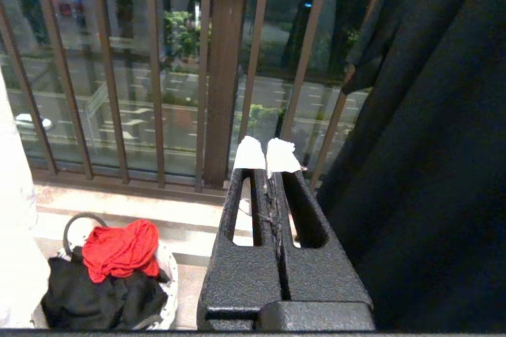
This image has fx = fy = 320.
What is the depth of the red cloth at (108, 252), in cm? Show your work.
Actual size ≈ 19.8 cm
Edge pixels: (82, 255), (157, 247)
Size in the image = √((157 - 82)² + (255 - 247)²) = 75 px
Distance from the camera = focal length × actual size / size in the image = 320 × 19.8 / 75 = 84.5 cm
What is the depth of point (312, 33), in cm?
76.3
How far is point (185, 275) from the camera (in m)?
1.113
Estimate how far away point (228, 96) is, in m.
0.885
